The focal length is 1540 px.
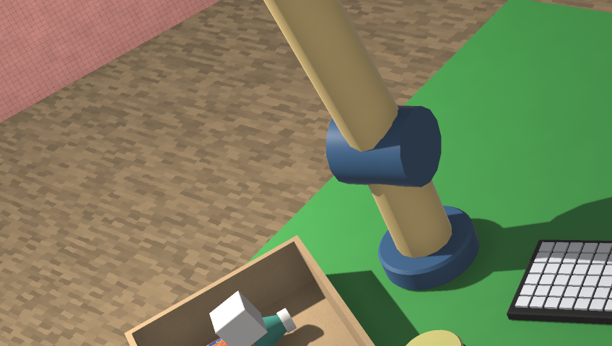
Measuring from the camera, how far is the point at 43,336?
3835mm

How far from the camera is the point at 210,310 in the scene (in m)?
2.03

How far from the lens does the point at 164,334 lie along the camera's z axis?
202.6 cm

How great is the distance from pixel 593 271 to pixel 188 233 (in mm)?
2185

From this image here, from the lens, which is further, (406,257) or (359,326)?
(406,257)

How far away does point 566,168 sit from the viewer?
205.8 centimetres

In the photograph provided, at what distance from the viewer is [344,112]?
1828 millimetres

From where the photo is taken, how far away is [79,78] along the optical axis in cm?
480.8

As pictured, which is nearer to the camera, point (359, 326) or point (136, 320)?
point (359, 326)

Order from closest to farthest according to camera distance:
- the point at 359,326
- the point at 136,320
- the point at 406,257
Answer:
the point at 359,326 < the point at 406,257 < the point at 136,320

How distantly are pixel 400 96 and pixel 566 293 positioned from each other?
7.364 ft

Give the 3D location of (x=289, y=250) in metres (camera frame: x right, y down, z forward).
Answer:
(-0.022, 0.102, 2.034)

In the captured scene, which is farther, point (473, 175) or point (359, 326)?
point (473, 175)

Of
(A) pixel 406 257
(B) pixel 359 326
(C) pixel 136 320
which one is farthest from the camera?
(C) pixel 136 320

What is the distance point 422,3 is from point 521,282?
2570mm

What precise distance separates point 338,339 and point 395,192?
0.677ft

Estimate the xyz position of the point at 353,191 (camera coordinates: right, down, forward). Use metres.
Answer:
(0.067, 0.026, 2.196)

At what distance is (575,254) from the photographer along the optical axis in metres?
1.90

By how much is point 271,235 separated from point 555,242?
1919 millimetres

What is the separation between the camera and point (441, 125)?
2.24 metres

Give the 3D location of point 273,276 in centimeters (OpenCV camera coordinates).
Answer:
(-4.3, 13.7, 204.5)

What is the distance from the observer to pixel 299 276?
2.06 metres

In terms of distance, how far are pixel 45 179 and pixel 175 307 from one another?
2.48 metres
